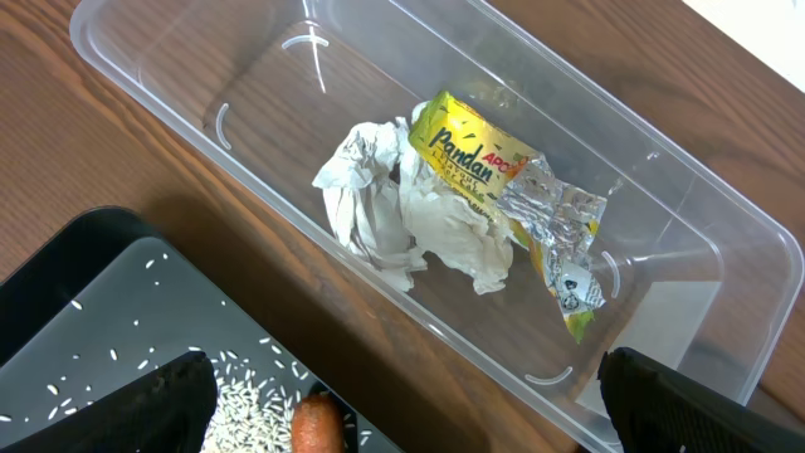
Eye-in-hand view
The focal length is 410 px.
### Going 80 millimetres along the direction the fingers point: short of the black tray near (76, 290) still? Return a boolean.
true

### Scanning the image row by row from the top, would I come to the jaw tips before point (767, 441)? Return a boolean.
true

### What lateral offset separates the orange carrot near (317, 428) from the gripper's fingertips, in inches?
left by 1.8 inches

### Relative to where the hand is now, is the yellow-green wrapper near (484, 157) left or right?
right

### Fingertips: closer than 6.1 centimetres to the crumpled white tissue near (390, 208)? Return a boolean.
false

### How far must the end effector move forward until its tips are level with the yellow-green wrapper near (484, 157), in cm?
16.2 centimetres

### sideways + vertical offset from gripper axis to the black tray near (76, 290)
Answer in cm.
left by 19.0 centimetres, down by 6.3 centimetres

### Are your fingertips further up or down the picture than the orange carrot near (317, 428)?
up

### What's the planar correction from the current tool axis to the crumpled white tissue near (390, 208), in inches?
left by 0.3 inches, down by 0.9 inches

